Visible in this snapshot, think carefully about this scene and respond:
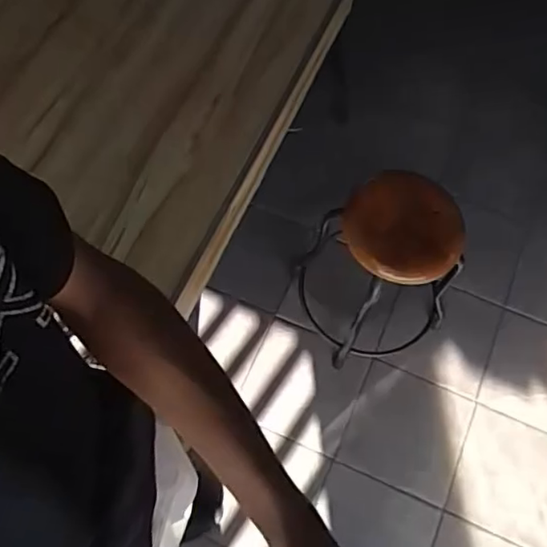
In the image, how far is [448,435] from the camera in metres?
1.45

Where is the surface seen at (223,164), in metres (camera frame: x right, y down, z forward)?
(-0.080, -0.175, 0.922)

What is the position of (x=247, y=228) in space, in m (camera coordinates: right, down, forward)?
(-0.070, -0.122, 1.547)

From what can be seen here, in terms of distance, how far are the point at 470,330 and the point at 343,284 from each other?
0.37 metres

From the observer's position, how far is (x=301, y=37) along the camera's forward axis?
994 millimetres

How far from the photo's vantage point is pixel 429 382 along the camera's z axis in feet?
4.89

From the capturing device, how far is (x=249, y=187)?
0.94 meters

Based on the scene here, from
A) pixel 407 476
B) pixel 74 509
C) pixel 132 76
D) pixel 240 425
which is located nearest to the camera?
pixel 74 509

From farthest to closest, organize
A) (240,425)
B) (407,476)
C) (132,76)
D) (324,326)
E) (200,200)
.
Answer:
1. (324,326)
2. (407,476)
3. (132,76)
4. (200,200)
5. (240,425)

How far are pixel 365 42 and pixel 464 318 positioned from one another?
1.14 m

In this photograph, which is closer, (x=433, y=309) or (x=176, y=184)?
(x=176, y=184)

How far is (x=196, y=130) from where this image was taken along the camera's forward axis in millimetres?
945

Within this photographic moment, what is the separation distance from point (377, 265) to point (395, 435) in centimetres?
52.6

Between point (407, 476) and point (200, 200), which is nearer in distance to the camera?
point (200, 200)

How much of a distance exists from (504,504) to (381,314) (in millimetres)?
539

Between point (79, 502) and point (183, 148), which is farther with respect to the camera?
point (183, 148)

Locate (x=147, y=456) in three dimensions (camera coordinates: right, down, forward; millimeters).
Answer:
(-118, 172, 539)

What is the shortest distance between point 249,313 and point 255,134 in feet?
2.32

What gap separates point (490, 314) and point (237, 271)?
0.72m

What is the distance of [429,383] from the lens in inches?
58.57

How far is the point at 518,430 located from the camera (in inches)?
57.49

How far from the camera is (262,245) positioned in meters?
1.56

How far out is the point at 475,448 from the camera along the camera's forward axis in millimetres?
1432
